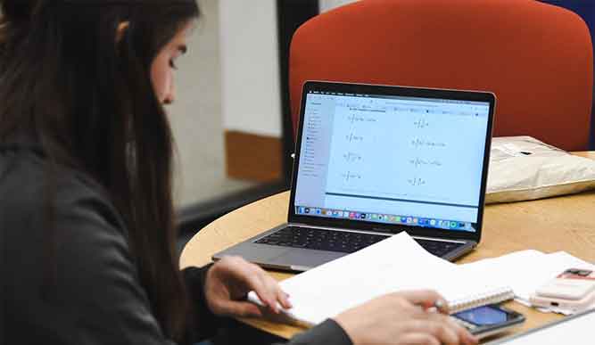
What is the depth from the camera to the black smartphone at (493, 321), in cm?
182.2
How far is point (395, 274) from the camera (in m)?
1.93
